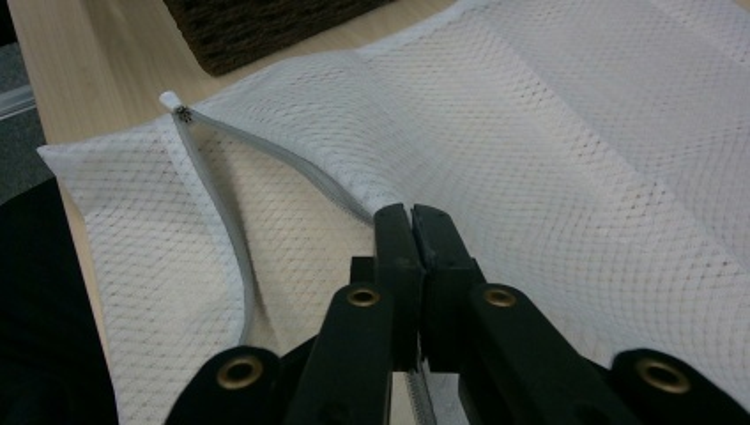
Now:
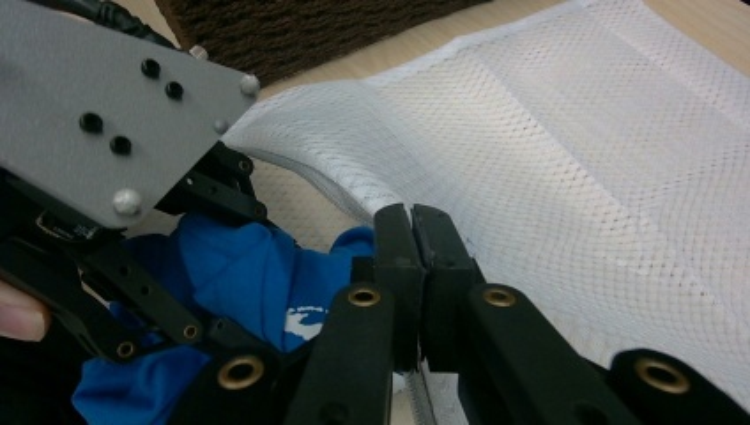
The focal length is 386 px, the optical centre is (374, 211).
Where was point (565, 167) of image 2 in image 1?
[576, 133]
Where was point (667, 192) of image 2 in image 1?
[687, 157]
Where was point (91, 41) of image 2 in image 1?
moved
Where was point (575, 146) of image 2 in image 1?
[588, 111]
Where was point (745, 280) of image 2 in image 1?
out of view
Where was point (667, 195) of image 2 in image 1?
[687, 161]
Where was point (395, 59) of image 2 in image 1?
[396, 25]
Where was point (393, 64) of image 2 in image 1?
[394, 30]
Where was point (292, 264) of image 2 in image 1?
moved
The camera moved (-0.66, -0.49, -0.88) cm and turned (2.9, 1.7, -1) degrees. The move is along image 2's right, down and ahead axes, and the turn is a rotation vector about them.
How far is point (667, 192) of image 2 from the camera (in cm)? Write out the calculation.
Match in image 1: (687, 157)
Lens distortion: small
Without the rotation = (687, 157) rotated by (-2.9, -1.7, 1) degrees = (668, 183)
Shift in y = 183 − 192 = -9 px, too small to triangulate
Depth by eye ≈ 25.5 cm
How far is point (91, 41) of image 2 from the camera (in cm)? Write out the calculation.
Match in image 1: it moved, so can't triangulate
Depth by eye ≈ 8.4 cm
